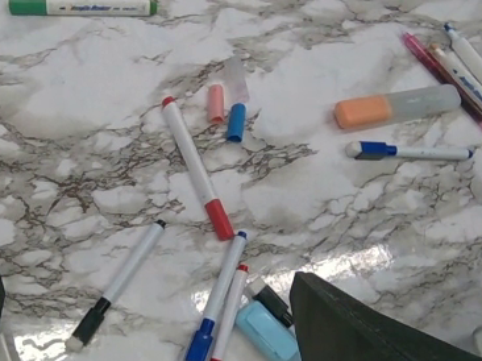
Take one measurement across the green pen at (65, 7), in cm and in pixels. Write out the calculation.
True size: about 12.3 cm
Endpoints: (8, 7), (157, 7)
Size in pixels = 157 - 8 = 149 px
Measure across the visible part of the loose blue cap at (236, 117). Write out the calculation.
True size: about 3.2 cm
Endpoints: (236, 103), (236, 141)
Size in pixels = 141 - 103 = 38 px
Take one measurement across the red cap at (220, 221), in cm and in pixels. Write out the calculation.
True size: about 3.2 cm
Endpoints: (211, 200), (228, 239)
Size in pixels = sqrt((228 - 211)^2 + (239 - 200)^2) = 43 px
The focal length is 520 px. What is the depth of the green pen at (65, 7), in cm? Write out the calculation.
Depth = focal length * true size / size in pixels = 520 * 12.3 / 149 = 42.9 cm
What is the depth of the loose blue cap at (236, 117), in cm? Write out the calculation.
Depth = focal length * true size / size in pixels = 520 * 3.2 / 38 = 43.8 cm
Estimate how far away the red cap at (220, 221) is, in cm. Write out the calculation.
Depth = focal length * true size / size in pixels = 520 * 3.2 / 43 = 38.7 cm
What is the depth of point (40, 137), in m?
0.397
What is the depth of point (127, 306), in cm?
36.7
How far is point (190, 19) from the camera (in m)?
0.449
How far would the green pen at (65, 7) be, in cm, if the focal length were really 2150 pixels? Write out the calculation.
Depth = focal length * true size / size in pixels = 2150 * 12.3 / 149 = 177.5 cm
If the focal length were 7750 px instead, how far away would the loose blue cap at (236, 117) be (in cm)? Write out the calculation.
Depth = focal length * true size / size in pixels = 7750 * 3.2 / 38 = 652.6 cm
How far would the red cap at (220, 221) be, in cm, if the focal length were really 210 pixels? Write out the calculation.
Depth = focal length * true size / size in pixels = 210 * 3.2 / 43 = 15.6 cm
